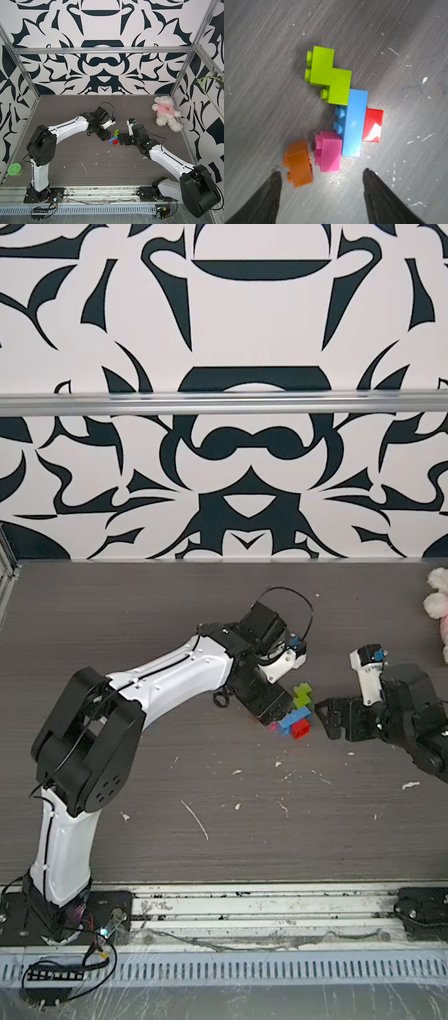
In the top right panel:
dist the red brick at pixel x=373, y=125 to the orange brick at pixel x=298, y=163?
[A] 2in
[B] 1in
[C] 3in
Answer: C
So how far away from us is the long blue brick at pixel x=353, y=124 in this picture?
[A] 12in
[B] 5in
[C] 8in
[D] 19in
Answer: B
